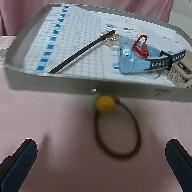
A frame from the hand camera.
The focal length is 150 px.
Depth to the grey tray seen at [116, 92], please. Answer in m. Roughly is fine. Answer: approx. 0.17 m
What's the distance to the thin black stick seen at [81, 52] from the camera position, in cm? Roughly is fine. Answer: approx. 20 cm
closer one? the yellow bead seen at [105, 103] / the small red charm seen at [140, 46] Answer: the yellow bead
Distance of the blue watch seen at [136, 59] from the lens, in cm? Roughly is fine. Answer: approx. 18 cm
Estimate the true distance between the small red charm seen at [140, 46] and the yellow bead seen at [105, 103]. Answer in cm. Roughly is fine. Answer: approx. 10 cm
